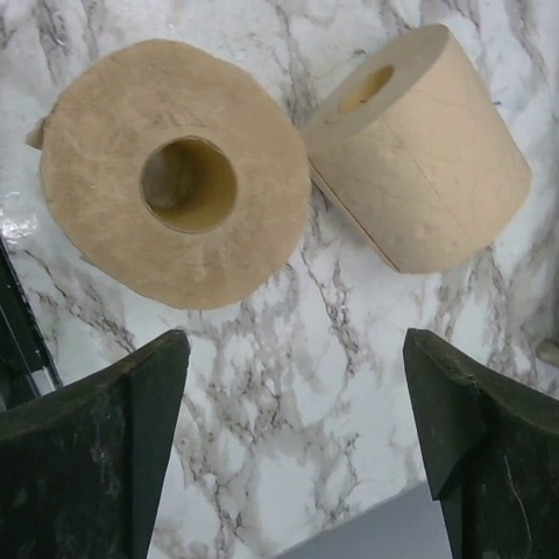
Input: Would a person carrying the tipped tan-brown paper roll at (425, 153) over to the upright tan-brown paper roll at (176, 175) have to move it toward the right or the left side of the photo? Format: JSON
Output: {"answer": "left"}
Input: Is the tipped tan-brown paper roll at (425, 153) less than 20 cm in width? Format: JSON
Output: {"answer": true}
